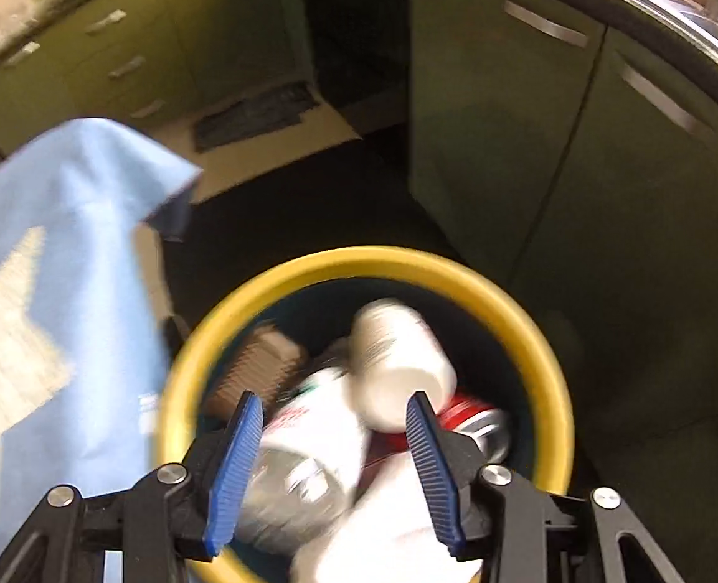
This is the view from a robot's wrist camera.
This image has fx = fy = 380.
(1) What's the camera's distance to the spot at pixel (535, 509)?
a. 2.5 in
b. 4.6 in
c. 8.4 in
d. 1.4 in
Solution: a
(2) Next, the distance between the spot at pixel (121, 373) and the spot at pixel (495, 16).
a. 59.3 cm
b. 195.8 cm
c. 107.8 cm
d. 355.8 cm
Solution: a
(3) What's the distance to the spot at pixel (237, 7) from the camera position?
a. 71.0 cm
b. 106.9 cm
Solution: b
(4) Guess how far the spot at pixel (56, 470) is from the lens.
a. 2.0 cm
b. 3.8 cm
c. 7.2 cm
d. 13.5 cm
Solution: d
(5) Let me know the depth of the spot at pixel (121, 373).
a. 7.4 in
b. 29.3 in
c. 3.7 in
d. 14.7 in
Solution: a
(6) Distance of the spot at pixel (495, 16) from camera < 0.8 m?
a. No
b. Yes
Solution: b
